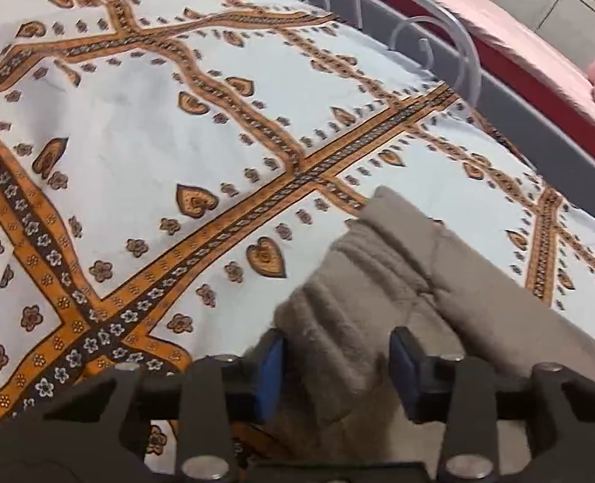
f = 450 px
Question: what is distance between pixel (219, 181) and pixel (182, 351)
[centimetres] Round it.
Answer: ~12 centimetres

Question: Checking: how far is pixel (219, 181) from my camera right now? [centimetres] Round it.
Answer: 27 centimetres, roughly.

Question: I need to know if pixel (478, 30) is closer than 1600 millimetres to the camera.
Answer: yes

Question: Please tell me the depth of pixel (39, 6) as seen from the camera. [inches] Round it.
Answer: Roughly 12 inches.

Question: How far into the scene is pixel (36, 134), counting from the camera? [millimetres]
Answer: Looks like 220 millimetres.

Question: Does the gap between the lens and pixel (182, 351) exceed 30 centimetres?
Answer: no

